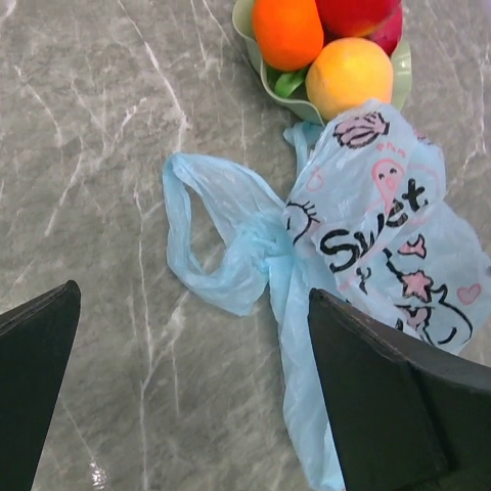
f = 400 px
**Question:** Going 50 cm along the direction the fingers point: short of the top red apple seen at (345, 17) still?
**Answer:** no

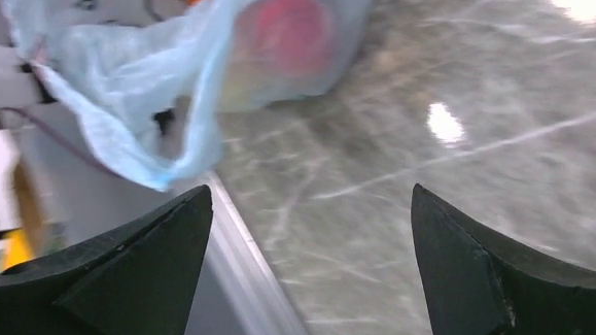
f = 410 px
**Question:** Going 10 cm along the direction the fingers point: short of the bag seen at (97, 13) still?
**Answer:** yes

